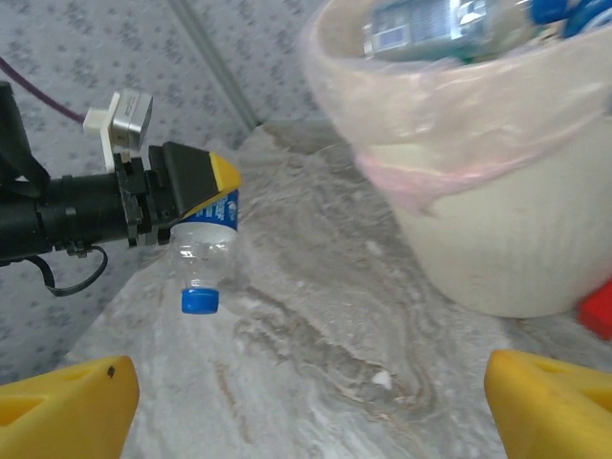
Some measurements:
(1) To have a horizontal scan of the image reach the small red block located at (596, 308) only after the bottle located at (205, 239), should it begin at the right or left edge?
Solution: left
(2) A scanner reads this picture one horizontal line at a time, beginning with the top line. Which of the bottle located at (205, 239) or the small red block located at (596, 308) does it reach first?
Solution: the bottle
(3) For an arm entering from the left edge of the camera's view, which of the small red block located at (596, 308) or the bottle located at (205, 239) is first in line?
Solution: the bottle
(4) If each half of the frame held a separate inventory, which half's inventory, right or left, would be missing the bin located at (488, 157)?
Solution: left
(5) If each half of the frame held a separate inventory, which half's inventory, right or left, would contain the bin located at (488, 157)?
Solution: right
